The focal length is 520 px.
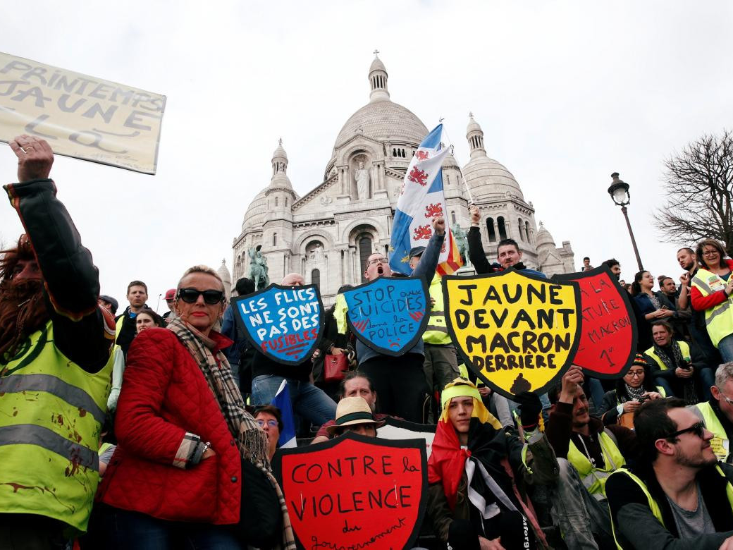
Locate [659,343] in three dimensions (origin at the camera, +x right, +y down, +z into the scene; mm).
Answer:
(3752, 879, 6585)

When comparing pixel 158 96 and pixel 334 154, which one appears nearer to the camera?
pixel 158 96

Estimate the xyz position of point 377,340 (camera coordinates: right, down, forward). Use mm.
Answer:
(112, 655, 5257)

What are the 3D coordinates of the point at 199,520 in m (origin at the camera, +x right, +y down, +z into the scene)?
(-0.71, 1.05, 2.26)

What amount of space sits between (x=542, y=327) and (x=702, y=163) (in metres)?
21.0

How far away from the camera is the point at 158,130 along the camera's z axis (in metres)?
2.99

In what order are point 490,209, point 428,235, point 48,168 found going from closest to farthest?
point 48,168
point 428,235
point 490,209

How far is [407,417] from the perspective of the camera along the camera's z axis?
4877 millimetres

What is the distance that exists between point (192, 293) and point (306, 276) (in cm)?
2986

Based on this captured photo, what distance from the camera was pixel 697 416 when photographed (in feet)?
9.48

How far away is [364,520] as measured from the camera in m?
3.17

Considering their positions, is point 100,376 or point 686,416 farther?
point 686,416

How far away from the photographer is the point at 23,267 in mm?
2331

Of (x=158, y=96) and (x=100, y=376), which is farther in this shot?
(x=158, y=96)

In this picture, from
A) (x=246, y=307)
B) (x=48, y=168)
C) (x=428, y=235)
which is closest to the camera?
(x=48, y=168)

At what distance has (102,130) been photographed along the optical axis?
285 cm

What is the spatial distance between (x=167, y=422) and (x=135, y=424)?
129mm

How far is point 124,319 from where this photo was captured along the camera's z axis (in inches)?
233

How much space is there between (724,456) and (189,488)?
13.1 ft

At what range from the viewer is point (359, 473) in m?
3.30

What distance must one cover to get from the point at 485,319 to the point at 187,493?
7.79 ft

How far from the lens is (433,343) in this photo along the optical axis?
19.6ft

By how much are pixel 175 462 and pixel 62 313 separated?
0.76 metres
